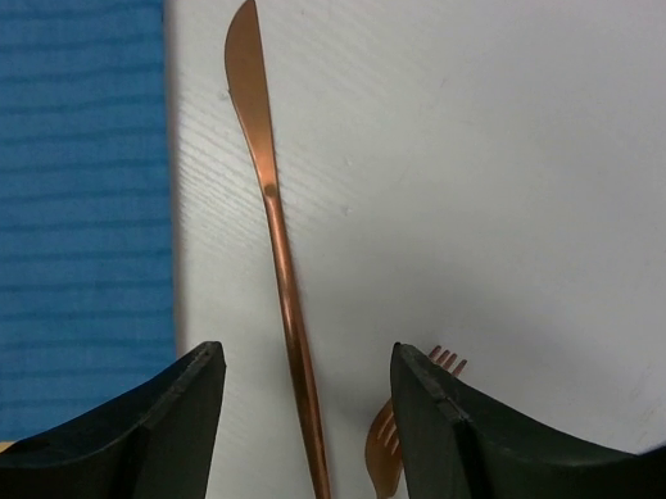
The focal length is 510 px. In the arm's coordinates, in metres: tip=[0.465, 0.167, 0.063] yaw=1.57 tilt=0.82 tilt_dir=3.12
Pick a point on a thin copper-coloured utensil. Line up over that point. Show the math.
Thin copper-coloured utensil: at (245, 49)
Spot straight below the gripper: (304, 329)
Gap right in the image ≈ -0.022 m
Gap up in the image ≈ 0.110 m
Image right, in the arm's axes = (cos(yaw), sin(yaw)) = (cos(1.57), sin(1.57)) = (0.001, 1.000)
Image up, in the arm's axes = (-sin(yaw), cos(yaw)) = (-1.000, 0.001)
Move = gap right · image right + gap up · image up = -0.022 · (0.001, 1.000) + 0.110 · (-1.000, 0.001) = (-0.110, -0.022) m
New position = tip + move = (0.465, 0.167) + (-0.110, -0.022) = (0.355, 0.145) m
Length of the move = √((-0.110)² + (-0.022)²) = 0.112 m
Lined up before the move (within 0.02 m)? 0.112 ≥ 0.02, so no
